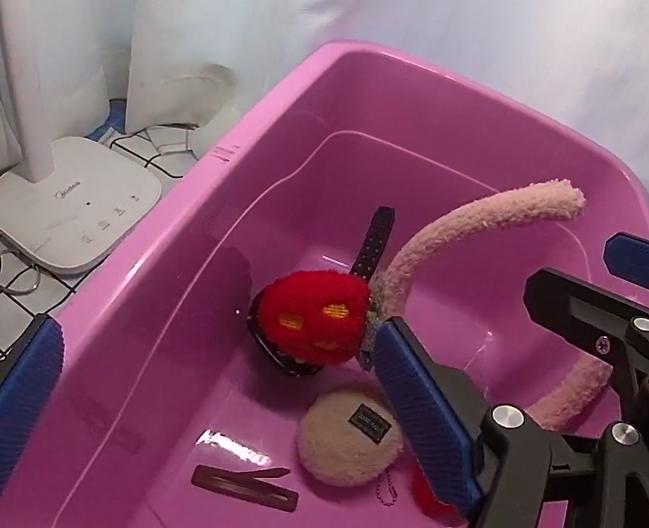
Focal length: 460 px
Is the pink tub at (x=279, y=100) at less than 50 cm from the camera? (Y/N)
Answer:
Y
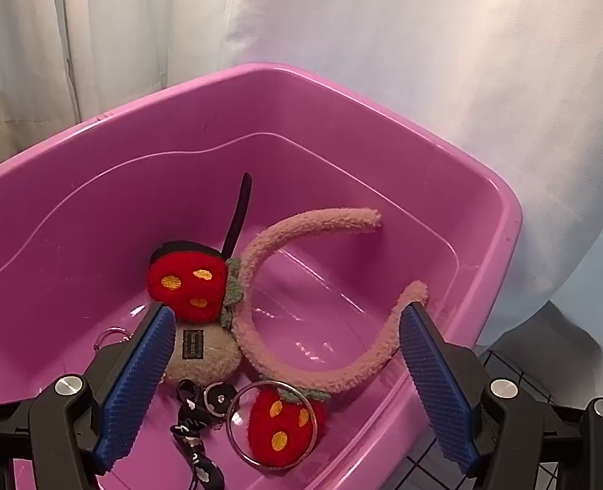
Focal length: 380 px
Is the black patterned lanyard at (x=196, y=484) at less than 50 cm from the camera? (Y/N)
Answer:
Y
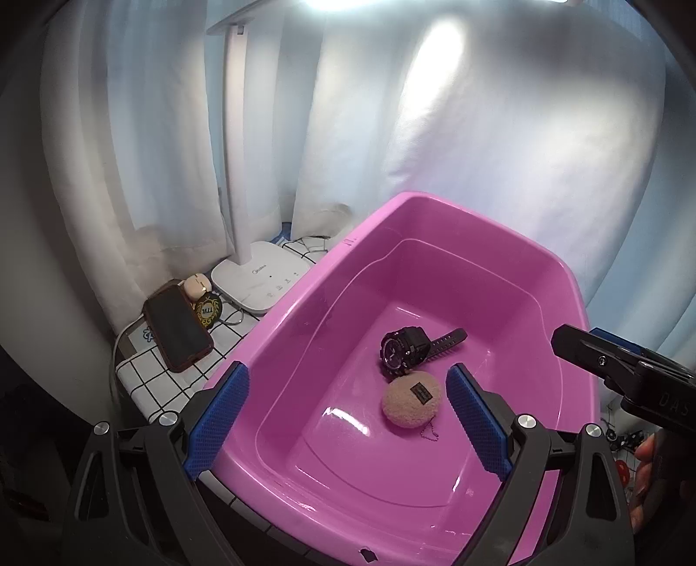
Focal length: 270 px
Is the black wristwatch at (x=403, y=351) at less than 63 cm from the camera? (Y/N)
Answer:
Y
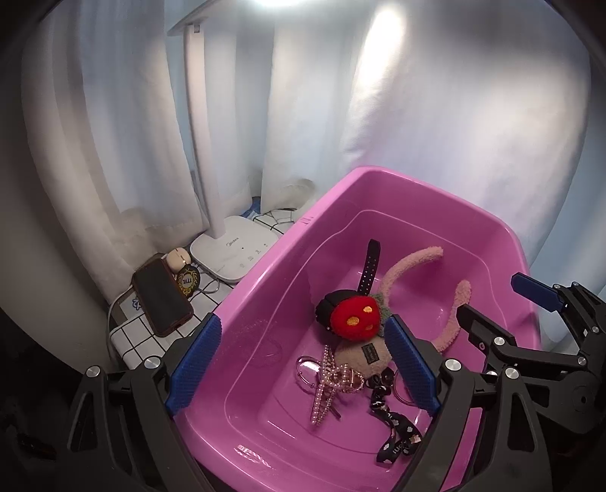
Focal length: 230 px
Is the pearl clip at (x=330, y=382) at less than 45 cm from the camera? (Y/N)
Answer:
Y
